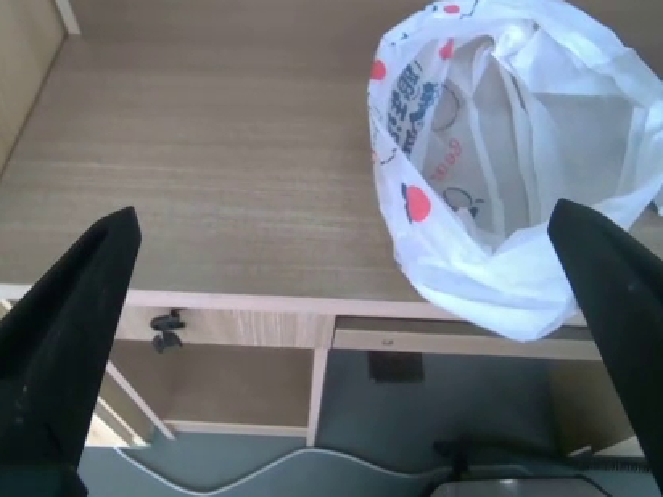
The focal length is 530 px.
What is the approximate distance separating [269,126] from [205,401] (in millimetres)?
602

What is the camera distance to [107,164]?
1.556ft

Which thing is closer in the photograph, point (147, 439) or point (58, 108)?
point (58, 108)

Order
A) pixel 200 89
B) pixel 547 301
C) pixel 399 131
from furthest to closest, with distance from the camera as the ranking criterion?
pixel 200 89
pixel 399 131
pixel 547 301

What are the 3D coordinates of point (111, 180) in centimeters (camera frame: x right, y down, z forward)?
(-20.0, -6.1, 46.5)

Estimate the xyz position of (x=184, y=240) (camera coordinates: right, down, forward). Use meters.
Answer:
(-0.124, -0.007, 0.436)

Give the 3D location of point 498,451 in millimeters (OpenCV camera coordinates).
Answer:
(318, 390, 1042)

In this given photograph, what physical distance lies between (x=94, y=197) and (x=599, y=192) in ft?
1.467

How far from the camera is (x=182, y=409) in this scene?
0.928 metres

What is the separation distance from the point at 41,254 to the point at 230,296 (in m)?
0.164

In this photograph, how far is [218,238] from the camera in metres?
0.439

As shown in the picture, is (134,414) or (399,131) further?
(134,414)

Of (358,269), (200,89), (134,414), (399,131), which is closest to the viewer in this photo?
(358,269)

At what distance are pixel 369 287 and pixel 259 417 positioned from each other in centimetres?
60.1

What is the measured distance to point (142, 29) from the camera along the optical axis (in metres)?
0.585

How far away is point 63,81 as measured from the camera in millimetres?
532

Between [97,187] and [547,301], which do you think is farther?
[97,187]

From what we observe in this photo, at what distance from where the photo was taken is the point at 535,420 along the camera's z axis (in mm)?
1083

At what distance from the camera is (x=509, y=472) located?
1040mm

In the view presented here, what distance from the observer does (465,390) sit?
1.106m

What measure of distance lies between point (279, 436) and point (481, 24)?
0.809 m

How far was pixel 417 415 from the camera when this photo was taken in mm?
1069

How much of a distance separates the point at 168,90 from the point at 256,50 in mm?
112
